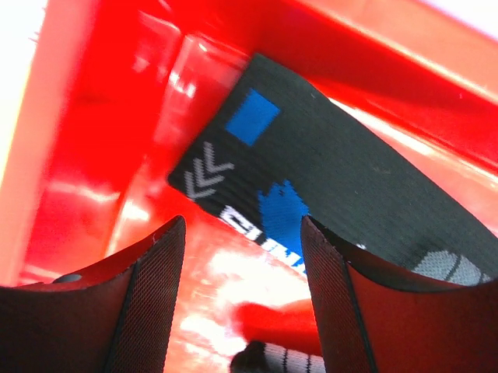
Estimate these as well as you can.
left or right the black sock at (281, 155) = right
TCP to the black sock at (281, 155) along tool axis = 1 inch
